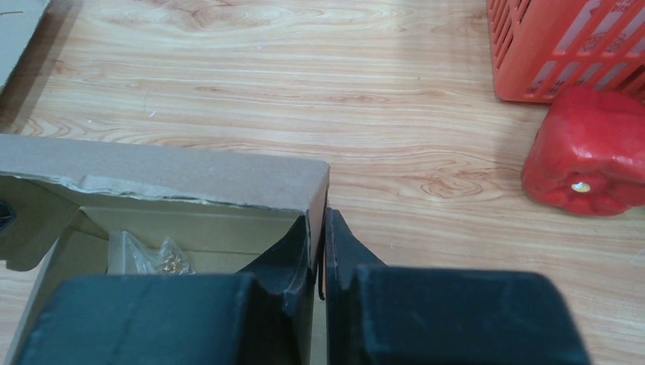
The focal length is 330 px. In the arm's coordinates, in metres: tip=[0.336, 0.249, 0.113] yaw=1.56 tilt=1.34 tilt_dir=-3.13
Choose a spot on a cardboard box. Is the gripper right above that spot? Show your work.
Cardboard box: at (222, 201)
Spot straight below the gripper: (306, 220)
Error right in the image ≈ -0.021 m
Error up in the image ≈ -0.008 m, after correcting for the viewing angle (in raw pixels, the point is above the landing spot)
Image right, in the arm's axes = (cos(yaw), sin(yaw)) = (cos(1.56), sin(1.56)) = (0.011, 1.000)
Image up, in the arm's axes = (-sin(yaw), cos(yaw)) = (-1.000, 0.011)
Move = error right × image right + error up × image up = -0.021 × (0.011, 1.000) + (-0.008) × (-1.000, 0.011) = (0.008, -0.021) m
New position = tip + move = (0.336, 0.249) + (0.008, -0.021) = (0.344, 0.228) m
Distance to move = √(0.008² + (-0.021)²) = 0.022 m
Lined up (within 0.02 m)? 0.022 ≥ 0.02, so no
